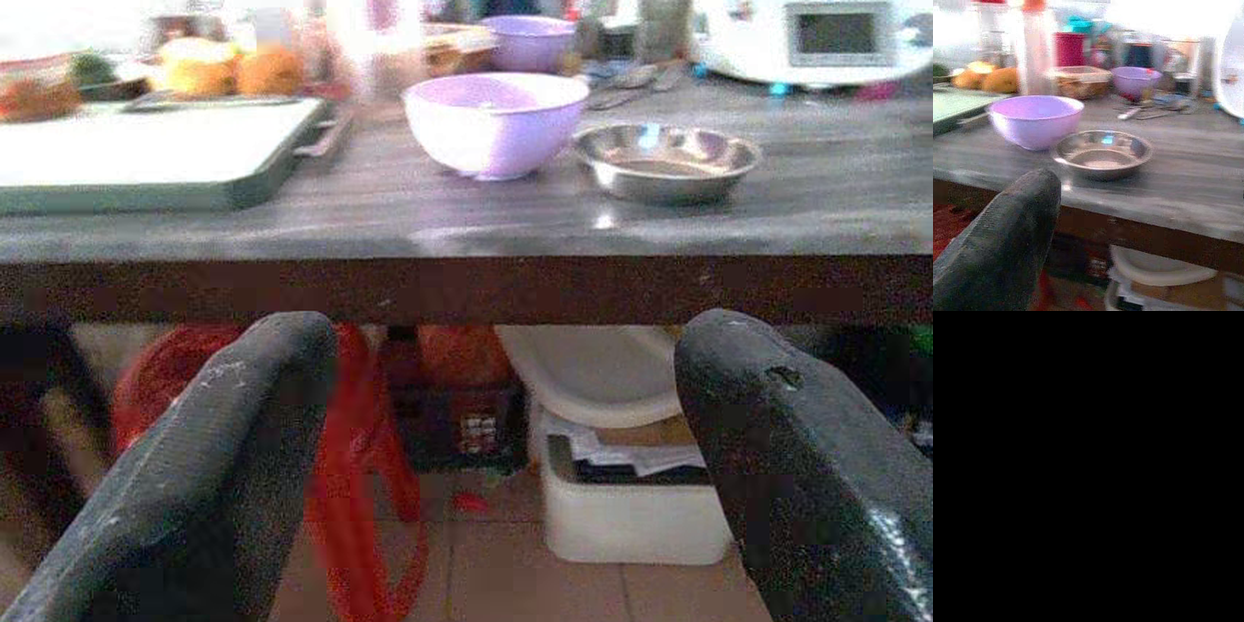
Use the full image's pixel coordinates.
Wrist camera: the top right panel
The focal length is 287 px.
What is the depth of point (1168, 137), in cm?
49.0
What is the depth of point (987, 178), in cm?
34.7
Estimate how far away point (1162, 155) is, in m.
0.420
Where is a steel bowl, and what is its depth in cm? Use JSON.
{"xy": [1103, 151], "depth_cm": 41.7}
